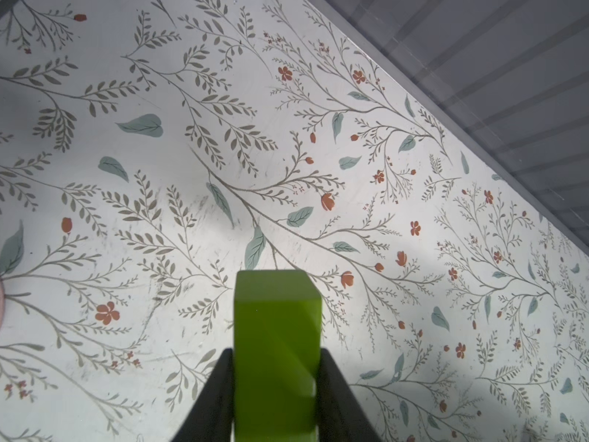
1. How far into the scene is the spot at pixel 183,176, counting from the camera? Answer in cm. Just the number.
19.3
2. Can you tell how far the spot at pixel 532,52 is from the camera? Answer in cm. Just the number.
28.4
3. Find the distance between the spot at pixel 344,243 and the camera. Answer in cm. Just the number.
25.0
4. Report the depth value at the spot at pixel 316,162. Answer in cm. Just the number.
24.9
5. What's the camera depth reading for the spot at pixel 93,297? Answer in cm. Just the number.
15.7
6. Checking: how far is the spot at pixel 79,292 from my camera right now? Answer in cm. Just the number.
15.4
